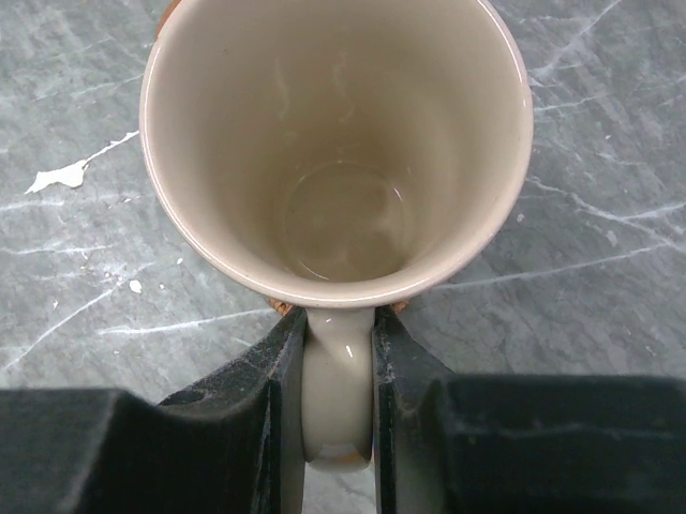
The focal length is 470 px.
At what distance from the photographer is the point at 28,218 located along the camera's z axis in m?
0.28

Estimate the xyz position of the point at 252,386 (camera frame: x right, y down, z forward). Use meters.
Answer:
(-0.016, 0.022, 0.082)

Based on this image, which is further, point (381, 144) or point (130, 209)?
point (130, 209)

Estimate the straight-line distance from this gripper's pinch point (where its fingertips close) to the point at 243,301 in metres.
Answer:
0.13

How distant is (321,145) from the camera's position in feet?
0.64

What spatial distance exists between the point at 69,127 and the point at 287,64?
214mm

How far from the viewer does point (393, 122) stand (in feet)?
0.57

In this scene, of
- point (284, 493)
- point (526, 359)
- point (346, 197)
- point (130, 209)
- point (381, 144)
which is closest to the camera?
point (284, 493)

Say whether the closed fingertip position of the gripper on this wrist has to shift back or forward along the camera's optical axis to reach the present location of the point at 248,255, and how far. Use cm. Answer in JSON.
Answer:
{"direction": "back", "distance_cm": 3.2}

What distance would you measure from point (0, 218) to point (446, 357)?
27.3cm

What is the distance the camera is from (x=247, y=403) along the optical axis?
7.0 centimetres

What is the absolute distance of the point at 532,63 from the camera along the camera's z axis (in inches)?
11.12

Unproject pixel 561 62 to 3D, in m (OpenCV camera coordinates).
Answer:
(0.136, -0.121, 0.282)

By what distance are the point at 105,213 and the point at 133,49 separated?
106 millimetres

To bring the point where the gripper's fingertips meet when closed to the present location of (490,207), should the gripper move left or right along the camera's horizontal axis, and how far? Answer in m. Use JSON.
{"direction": "right", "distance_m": 0.033}

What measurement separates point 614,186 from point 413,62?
192 millimetres

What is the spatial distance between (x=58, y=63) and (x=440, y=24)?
276 mm

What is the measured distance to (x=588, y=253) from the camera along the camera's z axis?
26.3 cm

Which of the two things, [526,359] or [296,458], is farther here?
[526,359]

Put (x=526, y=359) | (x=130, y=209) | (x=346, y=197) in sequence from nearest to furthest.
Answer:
1. (x=346, y=197)
2. (x=526, y=359)
3. (x=130, y=209)

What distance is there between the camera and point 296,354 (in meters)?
0.11

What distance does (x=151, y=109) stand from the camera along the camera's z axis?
0.352 ft

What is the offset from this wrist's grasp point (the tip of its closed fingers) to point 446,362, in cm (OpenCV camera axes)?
(5.7, 4.1, 10.7)

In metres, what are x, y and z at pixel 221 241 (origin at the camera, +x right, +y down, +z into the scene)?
(-0.029, -0.004, 0.111)

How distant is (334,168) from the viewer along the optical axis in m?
0.22

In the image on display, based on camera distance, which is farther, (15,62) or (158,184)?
(15,62)

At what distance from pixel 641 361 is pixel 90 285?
316 mm
